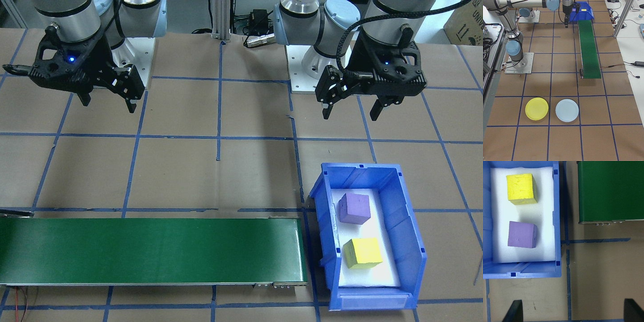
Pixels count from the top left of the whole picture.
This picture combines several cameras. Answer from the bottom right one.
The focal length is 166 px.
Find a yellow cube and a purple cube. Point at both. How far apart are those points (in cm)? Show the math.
Yellow cube: at (521, 189), depth ~ 38.6 cm
Purple cube: at (522, 234), depth ~ 38.8 cm
Offset in the image plane ~ 10.5 cm
Depth offset = 38.8 - 38.6 = 0.2 cm
Total distance = sqrt(offset in the image plane**2 + depth offset**2) = sqrt(10.5**2 + 0.2**2) = 10.5 cm
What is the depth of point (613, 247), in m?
0.475
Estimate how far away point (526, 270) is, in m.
0.374
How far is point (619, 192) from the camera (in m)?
0.402
